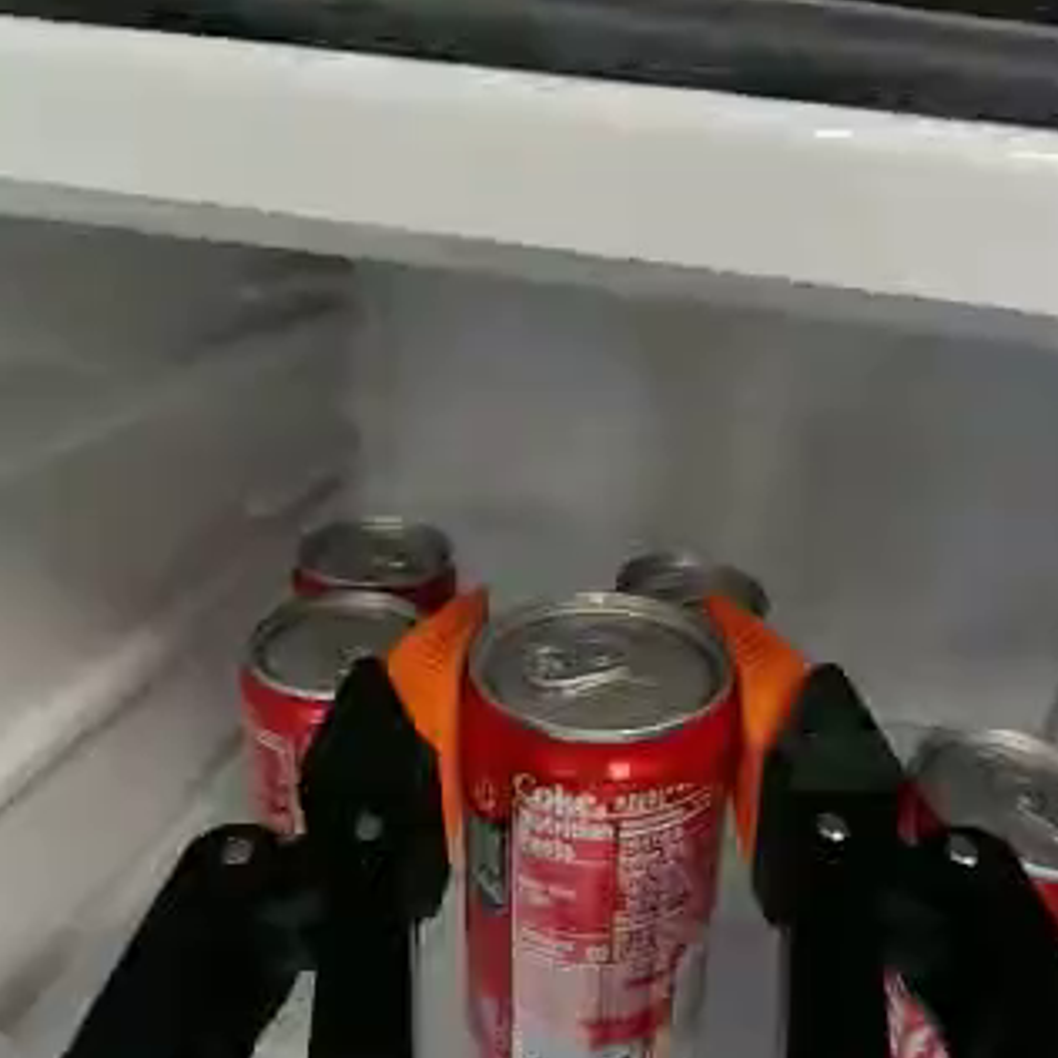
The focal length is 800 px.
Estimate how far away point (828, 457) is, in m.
0.374
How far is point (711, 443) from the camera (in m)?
0.379
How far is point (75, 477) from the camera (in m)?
0.218
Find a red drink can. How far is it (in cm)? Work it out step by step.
Location: (356, 554)
Edges: (300, 548), (456, 570)
Apparent span = √((456 - 300)² + (570 - 548)²) = 158 px
True span ≈ 5.4 cm
Distance from the camera = focal length × true span / apparent span = 800 × 5.4 / 158 = 27.3 cm
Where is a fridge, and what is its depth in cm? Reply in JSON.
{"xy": [878, 142], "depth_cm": 7.6}
